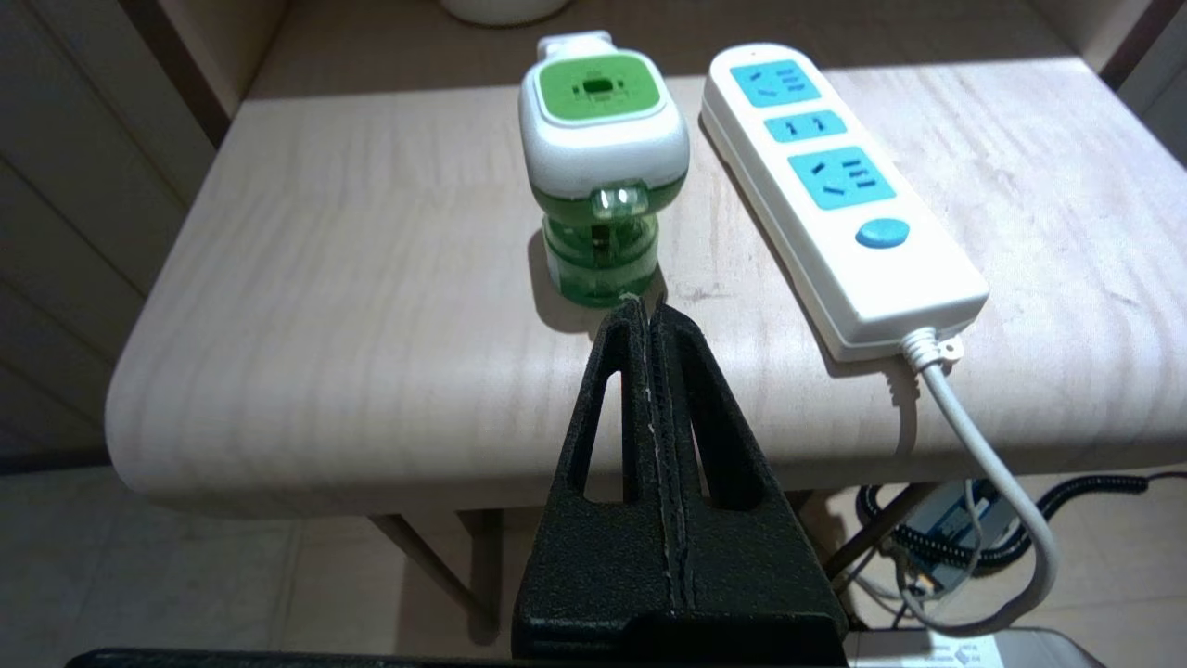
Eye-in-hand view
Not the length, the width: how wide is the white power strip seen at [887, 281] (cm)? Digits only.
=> 5.7
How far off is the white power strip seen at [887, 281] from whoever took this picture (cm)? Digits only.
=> 20.8
